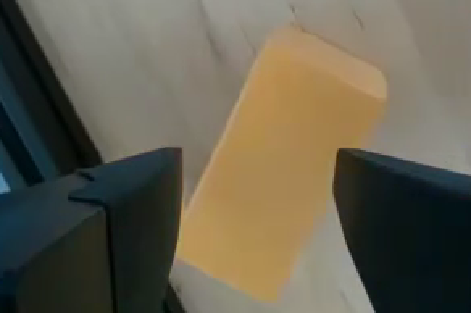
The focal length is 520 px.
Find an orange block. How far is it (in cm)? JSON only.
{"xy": [312, 100], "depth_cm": 12.0}
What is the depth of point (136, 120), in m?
0.170
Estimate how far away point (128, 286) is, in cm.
6.9
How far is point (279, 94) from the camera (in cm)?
12.3
